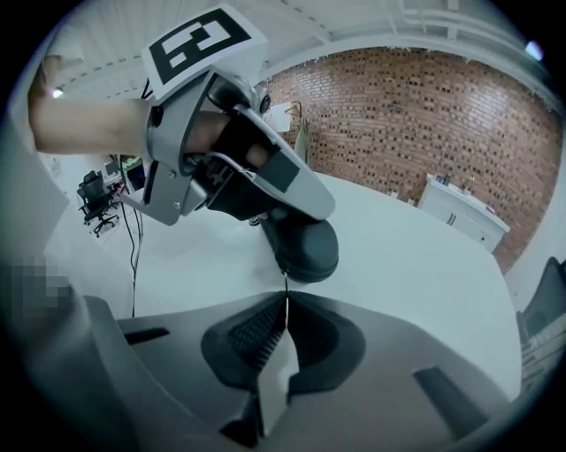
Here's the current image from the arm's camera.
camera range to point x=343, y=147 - 1.73 m.
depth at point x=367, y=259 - 0.16 m.
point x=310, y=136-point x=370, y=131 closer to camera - Point x=370, y=131.
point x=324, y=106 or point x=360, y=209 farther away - Point x=324, y=106.
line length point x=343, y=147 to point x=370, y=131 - 0.45 m.
